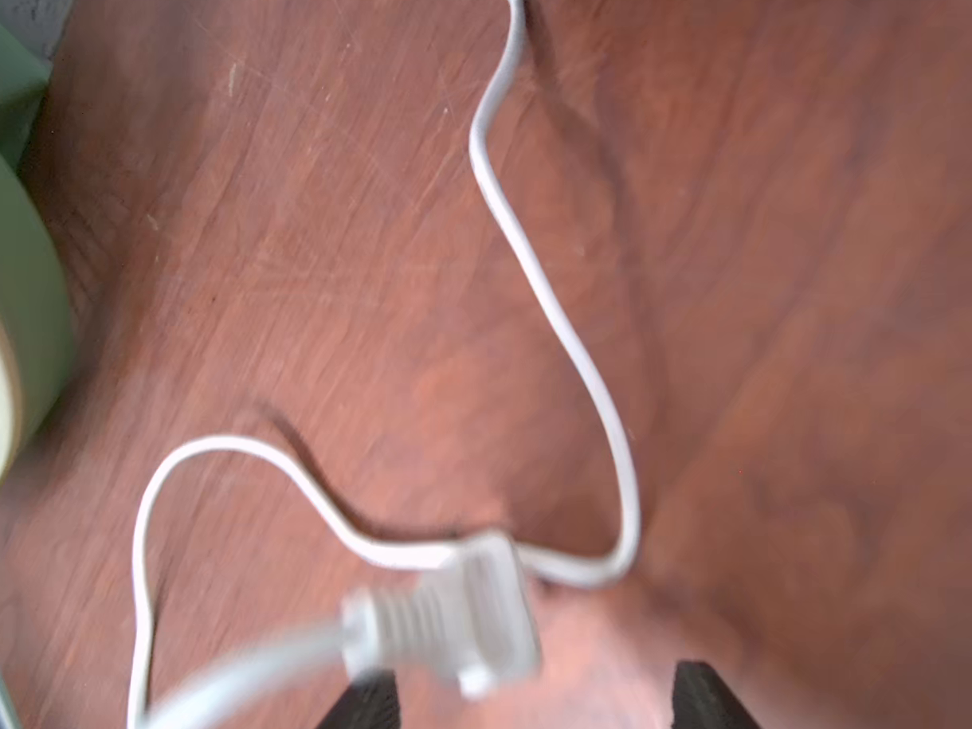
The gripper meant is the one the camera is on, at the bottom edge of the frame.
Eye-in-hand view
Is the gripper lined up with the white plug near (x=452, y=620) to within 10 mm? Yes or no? no
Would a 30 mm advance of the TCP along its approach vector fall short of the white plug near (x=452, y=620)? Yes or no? no
